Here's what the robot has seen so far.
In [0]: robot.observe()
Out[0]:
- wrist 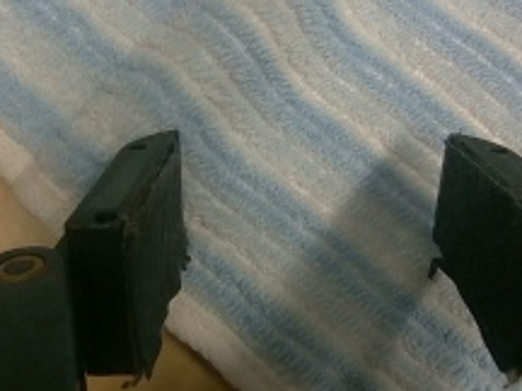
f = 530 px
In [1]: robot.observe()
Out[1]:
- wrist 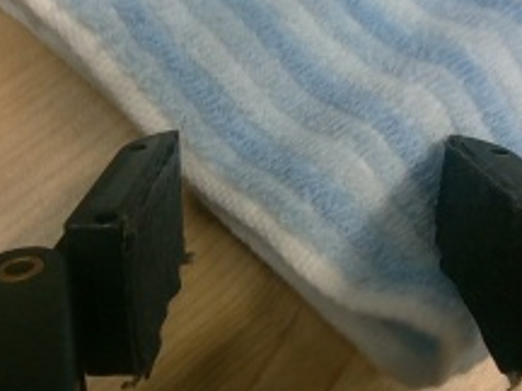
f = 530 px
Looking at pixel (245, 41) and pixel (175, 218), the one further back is pixel (245, 41).
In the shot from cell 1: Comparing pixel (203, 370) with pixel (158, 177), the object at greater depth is pixel (203, 370).
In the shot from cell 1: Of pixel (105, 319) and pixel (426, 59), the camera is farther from pixel (426, 59).
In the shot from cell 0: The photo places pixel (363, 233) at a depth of 125 millimetres.
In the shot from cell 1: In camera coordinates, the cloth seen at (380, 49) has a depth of 119 millimetres.
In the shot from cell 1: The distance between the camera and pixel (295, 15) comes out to 119 millimetres.
